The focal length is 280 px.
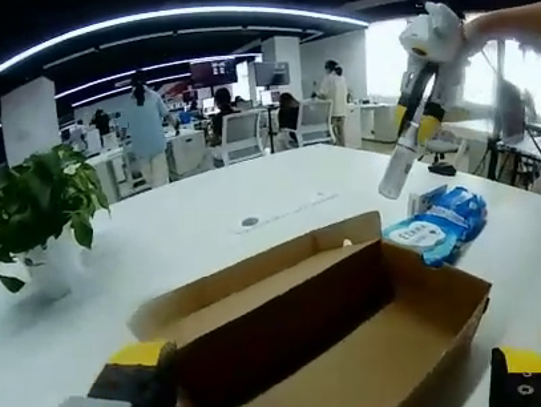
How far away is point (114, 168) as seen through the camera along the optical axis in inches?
114.86

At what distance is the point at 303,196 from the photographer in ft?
2.432

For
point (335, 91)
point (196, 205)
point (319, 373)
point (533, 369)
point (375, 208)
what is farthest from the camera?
point (335, 91)

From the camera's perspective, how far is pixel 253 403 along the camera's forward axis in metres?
0.233

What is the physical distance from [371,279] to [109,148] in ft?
17.640

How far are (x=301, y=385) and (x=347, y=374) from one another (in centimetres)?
5.1

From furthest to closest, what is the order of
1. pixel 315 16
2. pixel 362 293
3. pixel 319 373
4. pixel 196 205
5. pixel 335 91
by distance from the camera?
pixel 315 16 > pixel 335 91 > pixel 196 205 > pixel 362 293 > pixel 319 373

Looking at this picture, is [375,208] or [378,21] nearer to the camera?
[375,208]

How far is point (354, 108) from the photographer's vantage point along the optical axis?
3.894m

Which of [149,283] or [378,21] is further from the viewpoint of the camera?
[378,21]

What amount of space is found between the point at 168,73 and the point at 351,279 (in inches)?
268.44

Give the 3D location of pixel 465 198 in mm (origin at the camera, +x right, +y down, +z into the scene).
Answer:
(378, -14, 452)

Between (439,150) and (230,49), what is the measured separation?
5.653 m

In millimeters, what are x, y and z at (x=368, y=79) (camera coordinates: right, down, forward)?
(1794, -2461, 4837)

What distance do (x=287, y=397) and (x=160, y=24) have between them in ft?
17.029

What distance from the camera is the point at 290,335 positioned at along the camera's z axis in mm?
274

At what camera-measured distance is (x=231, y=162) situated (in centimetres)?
278.3

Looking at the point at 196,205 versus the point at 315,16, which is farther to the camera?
the point at 315,16

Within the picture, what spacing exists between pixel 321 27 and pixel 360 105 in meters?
2.505

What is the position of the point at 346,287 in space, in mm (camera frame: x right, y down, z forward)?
(86, 98, 305)

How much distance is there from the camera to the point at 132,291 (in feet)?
1.476

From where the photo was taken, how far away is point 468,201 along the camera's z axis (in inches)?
17.57

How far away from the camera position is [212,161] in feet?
10.193
